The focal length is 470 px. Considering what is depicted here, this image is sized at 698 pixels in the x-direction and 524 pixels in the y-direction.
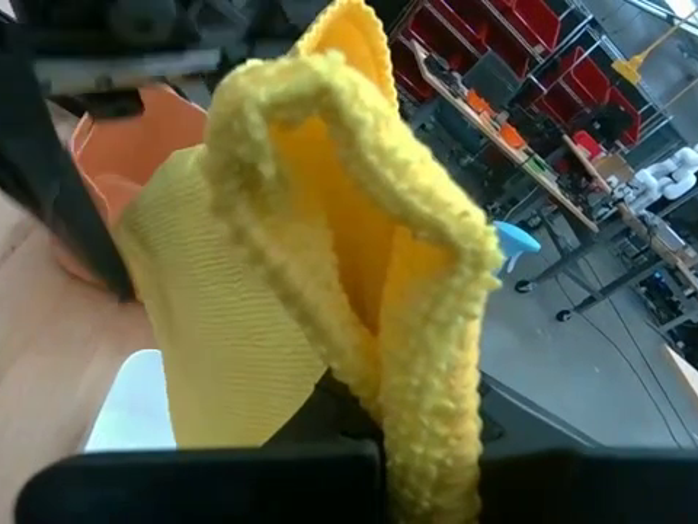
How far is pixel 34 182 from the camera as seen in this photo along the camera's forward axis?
0.473 ft

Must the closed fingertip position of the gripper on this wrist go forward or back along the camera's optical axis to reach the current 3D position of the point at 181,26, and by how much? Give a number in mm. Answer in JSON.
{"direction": "forward", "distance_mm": 60}

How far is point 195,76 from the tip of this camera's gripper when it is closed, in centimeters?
13.9

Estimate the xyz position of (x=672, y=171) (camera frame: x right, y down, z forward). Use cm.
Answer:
(228.7, -64.3, 334.6)

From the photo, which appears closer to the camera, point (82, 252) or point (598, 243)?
point (82, 252)

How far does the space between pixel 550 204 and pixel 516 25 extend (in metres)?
1.543

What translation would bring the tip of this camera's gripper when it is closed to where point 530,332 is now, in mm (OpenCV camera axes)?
(1320, 500, 3369)

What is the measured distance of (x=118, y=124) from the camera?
45.3 cm

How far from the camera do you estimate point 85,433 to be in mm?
341

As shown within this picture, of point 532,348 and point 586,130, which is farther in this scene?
point 586,130

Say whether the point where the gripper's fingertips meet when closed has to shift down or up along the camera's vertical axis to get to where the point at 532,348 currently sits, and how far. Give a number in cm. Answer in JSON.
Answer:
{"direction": "down", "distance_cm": 58.8}

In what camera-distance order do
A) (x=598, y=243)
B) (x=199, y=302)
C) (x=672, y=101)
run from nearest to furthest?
(x=199, y=302) → (x=598, y=243) → (x=672, y=101)

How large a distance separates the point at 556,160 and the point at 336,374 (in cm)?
446.8

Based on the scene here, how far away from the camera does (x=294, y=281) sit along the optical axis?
74mm

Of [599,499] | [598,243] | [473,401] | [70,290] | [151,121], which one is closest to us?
[599,499]

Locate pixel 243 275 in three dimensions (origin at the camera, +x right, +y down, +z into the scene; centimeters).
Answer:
(-2.9, 0.4, 12.7)

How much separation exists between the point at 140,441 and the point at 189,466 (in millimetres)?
375

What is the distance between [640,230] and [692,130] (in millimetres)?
1590

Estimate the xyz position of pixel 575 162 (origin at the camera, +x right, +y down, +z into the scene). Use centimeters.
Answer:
(193.9, -85.5, 406.6)

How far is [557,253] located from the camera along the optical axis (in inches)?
168.69

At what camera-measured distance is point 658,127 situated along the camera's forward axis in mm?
4461

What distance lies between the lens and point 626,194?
3.558 m

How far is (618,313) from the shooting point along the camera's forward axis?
16.892 feet

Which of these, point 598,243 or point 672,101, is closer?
point 598,243

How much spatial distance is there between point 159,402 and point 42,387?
83 millimetres

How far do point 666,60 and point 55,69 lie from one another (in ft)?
17.921

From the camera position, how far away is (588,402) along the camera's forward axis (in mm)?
3340
